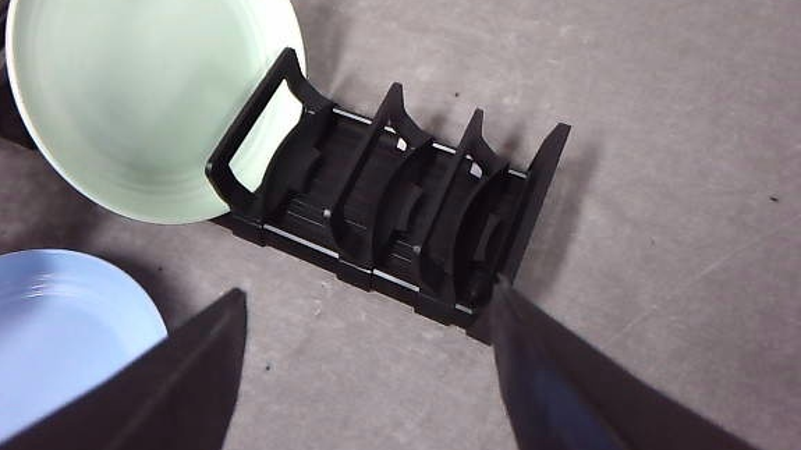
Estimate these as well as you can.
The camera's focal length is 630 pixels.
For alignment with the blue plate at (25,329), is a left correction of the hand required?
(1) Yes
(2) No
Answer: 1
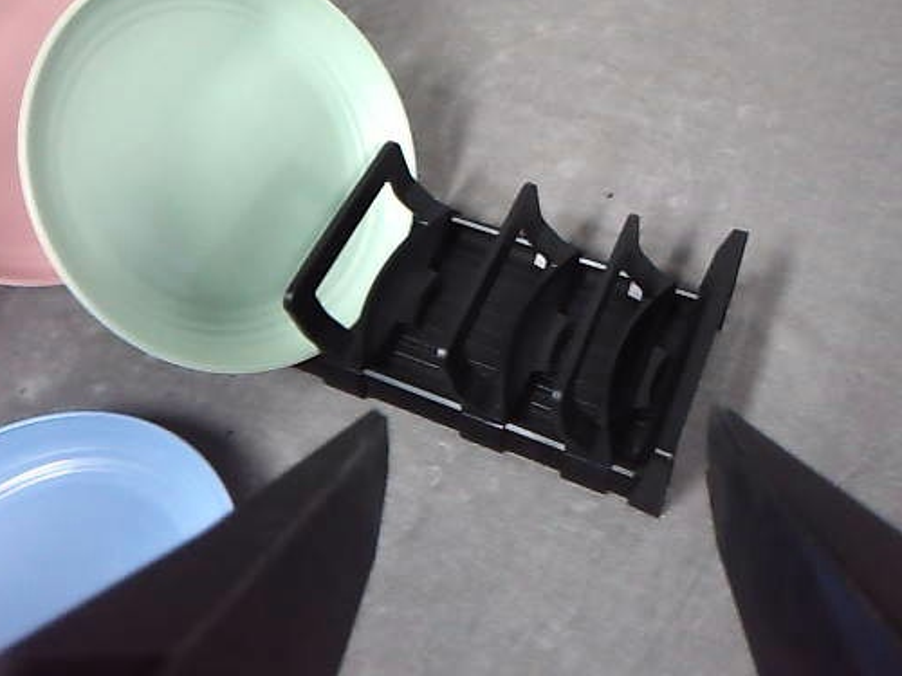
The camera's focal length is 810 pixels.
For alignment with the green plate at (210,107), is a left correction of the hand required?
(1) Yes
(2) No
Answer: 1
